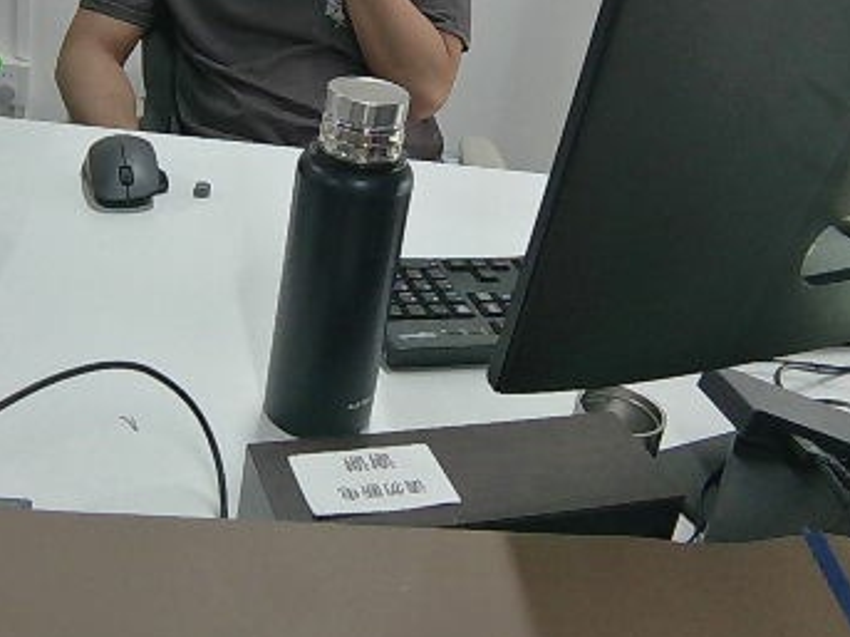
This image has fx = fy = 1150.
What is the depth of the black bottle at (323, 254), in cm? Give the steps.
Physical size ≈ 6.6 cm
Endpoints: (285, 249), (393, 265)
Apparent size = sqrt((393 - 285)^2 + (265 - 249)^2) = 109 px
Depth = focal length * physical size / apparent size = 1150 * 6.6 / 109 = 69.6 cm
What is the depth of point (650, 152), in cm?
51.5
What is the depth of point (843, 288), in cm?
64.4
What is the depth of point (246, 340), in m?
0.82
